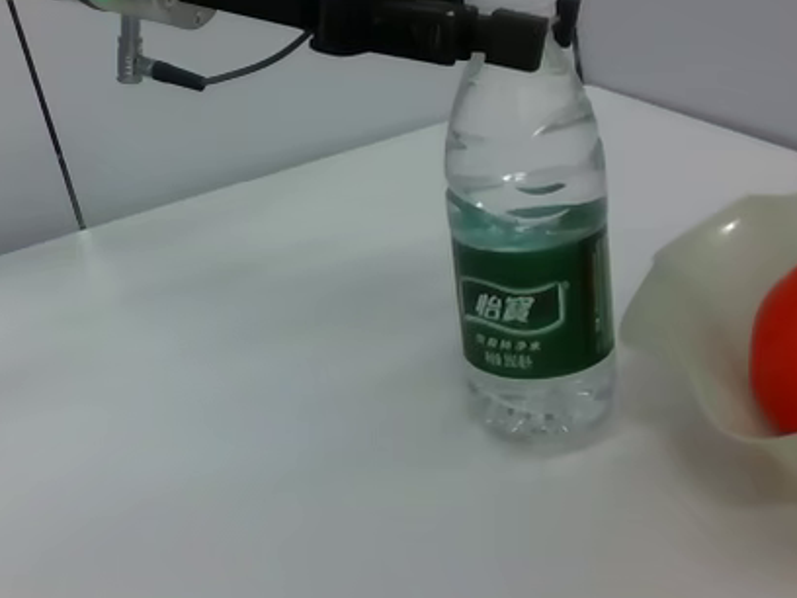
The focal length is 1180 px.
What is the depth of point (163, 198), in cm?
90.5
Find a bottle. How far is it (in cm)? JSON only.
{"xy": [524, 157], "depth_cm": 43.5}
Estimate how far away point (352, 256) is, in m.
0.724
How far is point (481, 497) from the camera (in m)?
0.464
